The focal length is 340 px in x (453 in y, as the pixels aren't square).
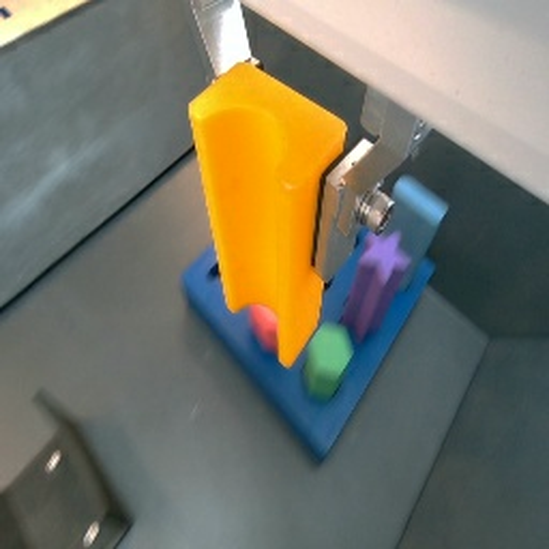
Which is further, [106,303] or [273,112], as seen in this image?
[106,303]

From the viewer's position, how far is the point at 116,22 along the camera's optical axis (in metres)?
0.512

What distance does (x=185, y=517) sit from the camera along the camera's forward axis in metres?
0.350

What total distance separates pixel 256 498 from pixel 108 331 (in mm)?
246

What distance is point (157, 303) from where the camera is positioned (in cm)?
45.5

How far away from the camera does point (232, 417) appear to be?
39.3 centimetres

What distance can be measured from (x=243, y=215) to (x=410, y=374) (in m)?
0.350

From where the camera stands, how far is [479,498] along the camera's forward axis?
0.319 meters

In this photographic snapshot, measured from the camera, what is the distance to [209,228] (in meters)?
0.510

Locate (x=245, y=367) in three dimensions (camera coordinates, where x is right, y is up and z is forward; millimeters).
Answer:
(-27, -82, 393)

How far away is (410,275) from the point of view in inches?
15.28

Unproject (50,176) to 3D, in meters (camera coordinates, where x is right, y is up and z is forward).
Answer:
(-0.307, 0.103, 0.468)

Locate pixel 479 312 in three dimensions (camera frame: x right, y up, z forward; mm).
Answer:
(275, -37, 433)

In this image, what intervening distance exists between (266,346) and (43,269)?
1.095ft

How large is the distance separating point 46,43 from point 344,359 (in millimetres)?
511

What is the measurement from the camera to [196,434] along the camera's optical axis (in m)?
0.385

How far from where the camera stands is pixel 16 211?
1.470ft

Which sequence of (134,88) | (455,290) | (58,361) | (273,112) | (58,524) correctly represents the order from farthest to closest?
(134,88) > (455,290) > (58,361) > (58,524) > (273,112)

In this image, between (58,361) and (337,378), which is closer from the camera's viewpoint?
(337,378)

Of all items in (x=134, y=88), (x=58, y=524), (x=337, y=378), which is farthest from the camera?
(x=134, y=88)

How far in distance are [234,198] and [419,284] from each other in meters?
0.340

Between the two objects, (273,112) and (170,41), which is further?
(170,41)

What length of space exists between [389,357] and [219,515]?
0.809ft
